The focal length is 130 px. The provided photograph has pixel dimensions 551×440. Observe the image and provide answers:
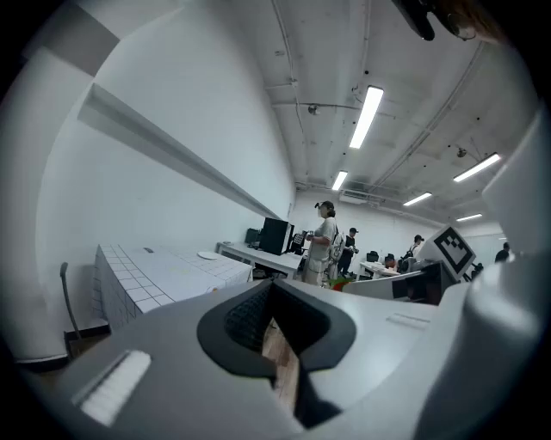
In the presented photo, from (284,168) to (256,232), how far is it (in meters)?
1.79

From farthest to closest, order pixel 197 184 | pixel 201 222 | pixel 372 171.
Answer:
pixel 372 171 > pixel 201 222 > pixel 197 184

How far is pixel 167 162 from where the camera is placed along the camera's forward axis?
76.2 cm

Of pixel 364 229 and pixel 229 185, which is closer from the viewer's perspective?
pixel 229 185

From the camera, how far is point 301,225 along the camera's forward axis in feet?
16.45

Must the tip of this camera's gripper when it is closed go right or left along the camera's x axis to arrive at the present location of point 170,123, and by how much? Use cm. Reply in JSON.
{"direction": "left", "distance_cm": 64.8}

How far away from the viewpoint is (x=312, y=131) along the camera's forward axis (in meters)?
2.39

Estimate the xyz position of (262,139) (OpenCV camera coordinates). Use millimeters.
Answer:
(-165, -1155, 1728)

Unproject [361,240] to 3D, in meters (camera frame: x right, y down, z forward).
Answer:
(3.358, 0.843, 4.394)

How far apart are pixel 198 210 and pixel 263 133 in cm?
144.6

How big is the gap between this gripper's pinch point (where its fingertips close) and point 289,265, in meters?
1.35

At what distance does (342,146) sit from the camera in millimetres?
2584

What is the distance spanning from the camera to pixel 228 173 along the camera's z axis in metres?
1.25

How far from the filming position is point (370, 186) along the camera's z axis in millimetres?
3918

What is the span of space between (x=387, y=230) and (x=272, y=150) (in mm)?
5260

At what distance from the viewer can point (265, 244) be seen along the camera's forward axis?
1.80 m

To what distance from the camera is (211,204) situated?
1.31 m

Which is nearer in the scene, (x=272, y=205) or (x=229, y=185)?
(x=229, y=185)

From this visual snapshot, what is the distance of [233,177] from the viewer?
134.4 centimetres

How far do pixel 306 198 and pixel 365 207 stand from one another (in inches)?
94.71

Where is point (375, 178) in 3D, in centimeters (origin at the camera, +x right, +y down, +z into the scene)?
(322.8, -126.6, 338.6)

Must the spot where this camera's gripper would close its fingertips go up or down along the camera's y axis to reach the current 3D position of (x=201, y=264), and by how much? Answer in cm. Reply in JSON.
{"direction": "down", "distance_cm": 22.9}

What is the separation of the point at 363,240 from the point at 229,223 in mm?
4917

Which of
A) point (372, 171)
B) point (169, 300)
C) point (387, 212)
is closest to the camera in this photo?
point (169, 300)

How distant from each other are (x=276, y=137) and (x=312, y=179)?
2559 mm

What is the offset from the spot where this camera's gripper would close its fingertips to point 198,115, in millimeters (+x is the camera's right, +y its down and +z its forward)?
(-564, -819, 625)

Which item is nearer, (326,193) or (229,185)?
(229,185)
